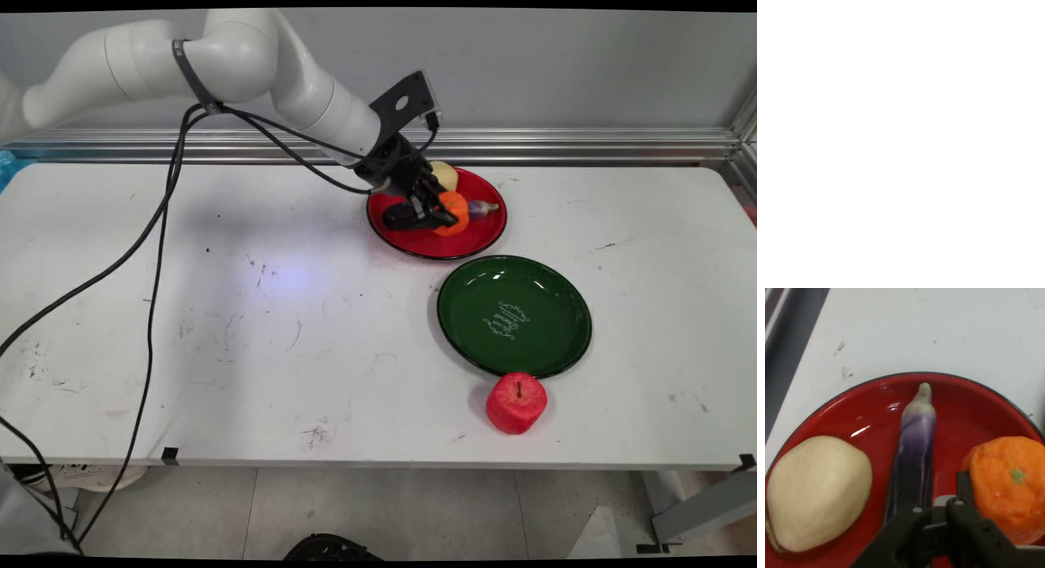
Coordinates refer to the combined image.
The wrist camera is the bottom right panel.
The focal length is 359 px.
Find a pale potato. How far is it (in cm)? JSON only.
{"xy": [815, 490], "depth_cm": 25.6}
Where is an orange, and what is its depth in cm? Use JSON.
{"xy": [1013, 481], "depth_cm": 16.7}
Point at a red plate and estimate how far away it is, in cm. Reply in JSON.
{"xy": [955, 410], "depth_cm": 32.4}
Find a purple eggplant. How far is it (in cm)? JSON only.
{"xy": [914, 455], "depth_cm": 28.8}
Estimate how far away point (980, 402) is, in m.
0.307
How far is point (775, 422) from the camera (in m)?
0.362
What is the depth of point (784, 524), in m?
0.258
